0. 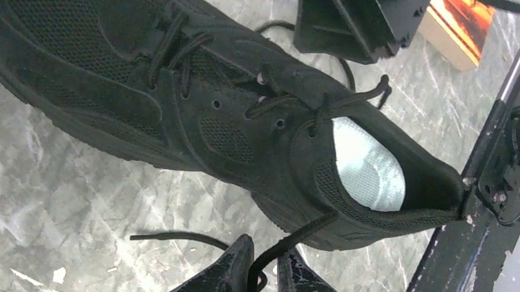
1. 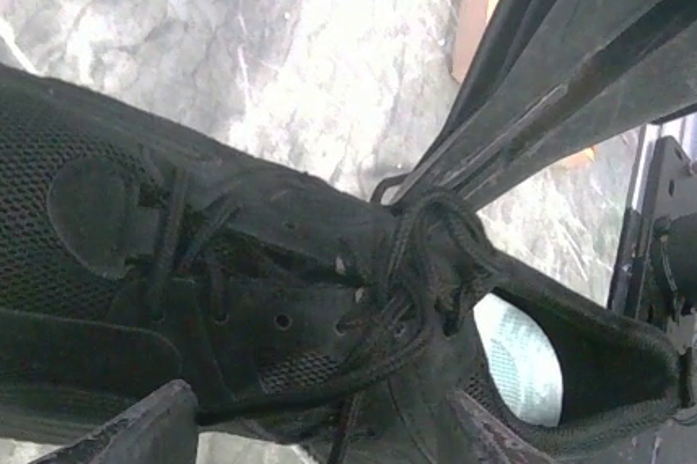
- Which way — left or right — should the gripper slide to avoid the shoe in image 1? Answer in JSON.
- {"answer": "right"}
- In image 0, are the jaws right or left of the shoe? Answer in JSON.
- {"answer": "right"}
